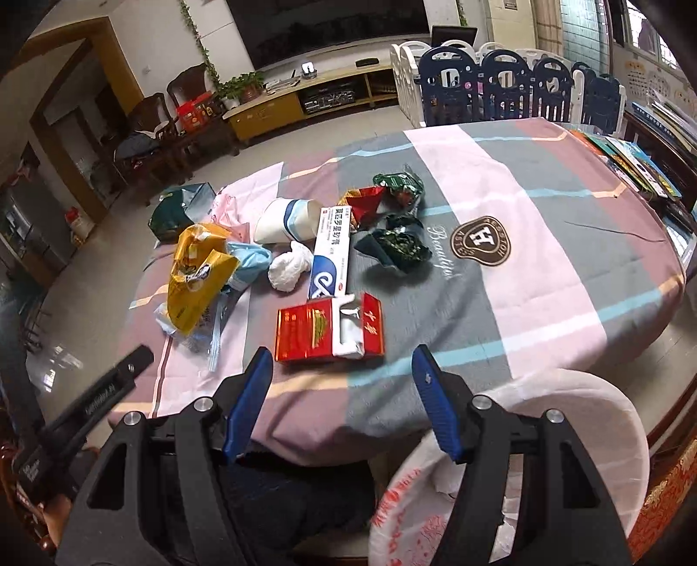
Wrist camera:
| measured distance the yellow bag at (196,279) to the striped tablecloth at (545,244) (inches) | 16 |
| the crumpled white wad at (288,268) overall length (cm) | 6 |
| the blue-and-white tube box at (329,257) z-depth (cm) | 30 |
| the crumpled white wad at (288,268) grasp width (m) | 0.04 |
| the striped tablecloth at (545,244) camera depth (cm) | 26 |
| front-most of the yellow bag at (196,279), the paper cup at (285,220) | yellow bag |
